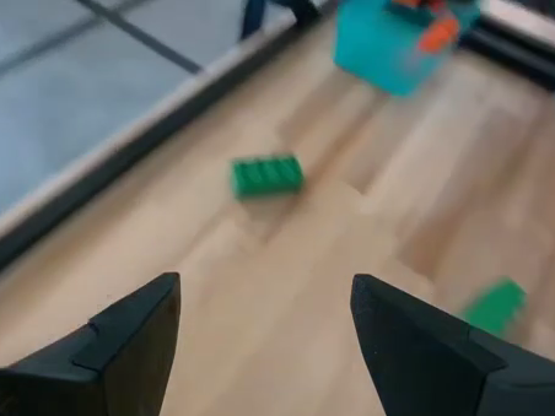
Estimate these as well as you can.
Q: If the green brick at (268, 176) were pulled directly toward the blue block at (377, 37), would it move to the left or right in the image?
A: right
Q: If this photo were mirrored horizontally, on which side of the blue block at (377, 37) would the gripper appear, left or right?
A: right
